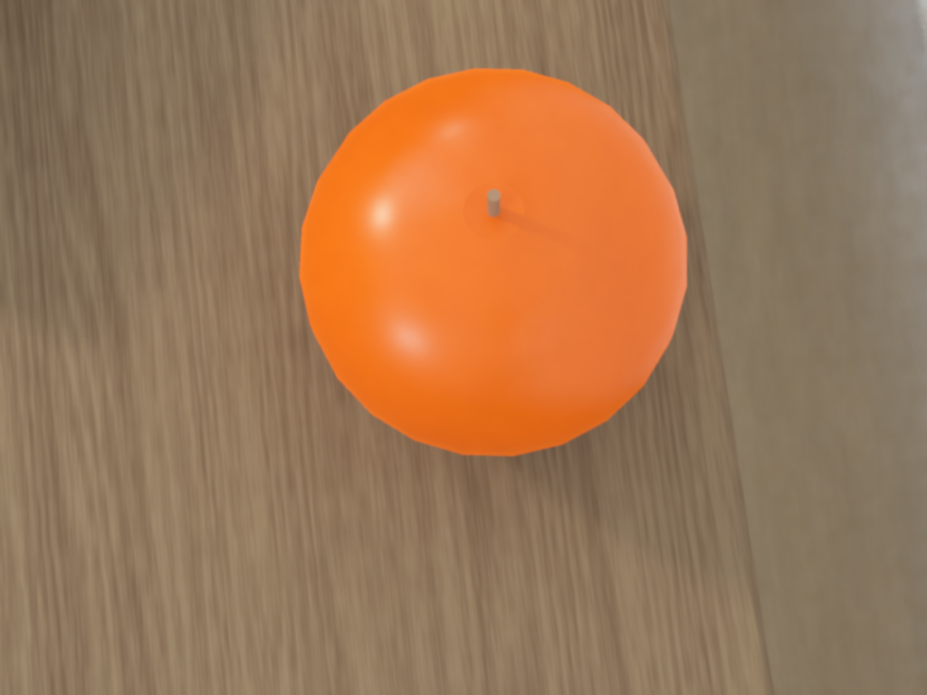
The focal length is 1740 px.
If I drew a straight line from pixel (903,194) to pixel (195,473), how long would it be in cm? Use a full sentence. As the crow flies, pixel (903,194) to pixel (195,473) is 23.8 cm.
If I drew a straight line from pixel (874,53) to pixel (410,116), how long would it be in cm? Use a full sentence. As the crow flies, pixel (874,53) to pixel (410,116) is 23.4 cm.
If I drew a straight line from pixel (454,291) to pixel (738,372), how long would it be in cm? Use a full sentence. As the crow flies, pixel (454,291) to pixel (738,372) is 53.5 cm.
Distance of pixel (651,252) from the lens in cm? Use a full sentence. Pixel (651,252) sits 34.9 cm from the camera.
